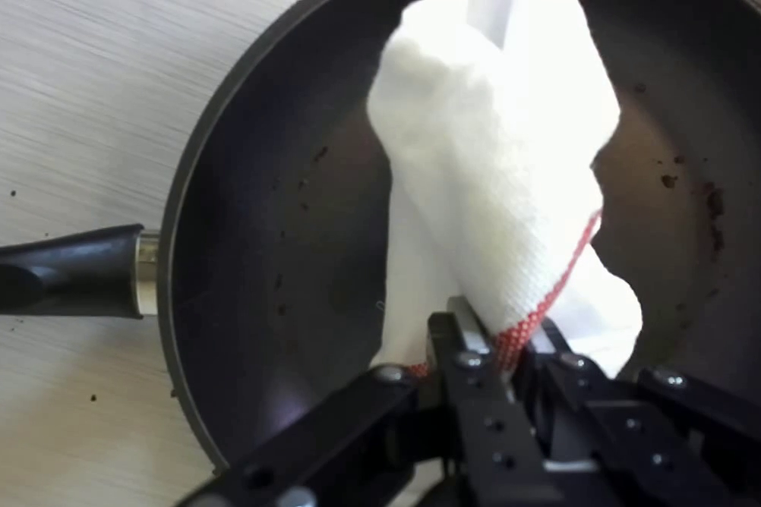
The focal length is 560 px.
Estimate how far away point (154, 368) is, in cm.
30.3
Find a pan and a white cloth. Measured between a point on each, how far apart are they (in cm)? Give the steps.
Pan: pixel (732, 160), depth: about 26.2 cm
White cloth: pixel (495, 116), depth: about 13.7 cm
Offset across the image: about 13.7 cm
Depth offset = 26.2 - 13.7 = 12.5 cm
Distance = sqrt(offset across the image^2 + depth offset^2) = sqrt(13.7^2 + 12.5^2) = 18.5 cm
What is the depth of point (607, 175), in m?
0.276
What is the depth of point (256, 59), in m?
0.222
